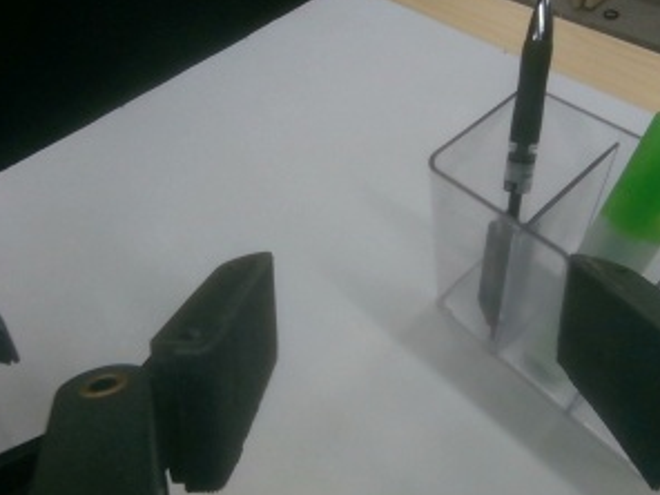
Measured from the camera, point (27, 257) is 0.328m away.
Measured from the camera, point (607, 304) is 0.076m away.
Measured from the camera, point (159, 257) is 0.308m away.
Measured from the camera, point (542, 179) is 0.199m away.
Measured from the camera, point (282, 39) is 0.436m away.
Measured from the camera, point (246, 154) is 0.352m away.
